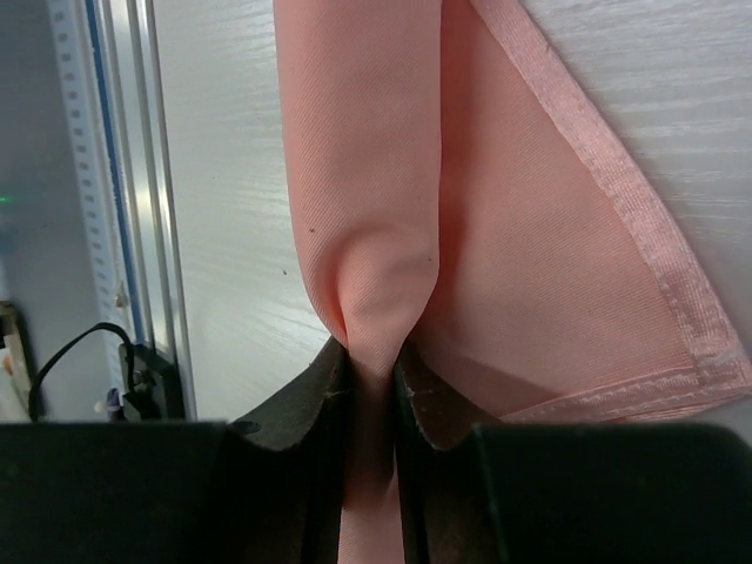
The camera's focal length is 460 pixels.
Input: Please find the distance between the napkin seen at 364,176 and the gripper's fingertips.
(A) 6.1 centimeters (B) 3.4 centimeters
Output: A
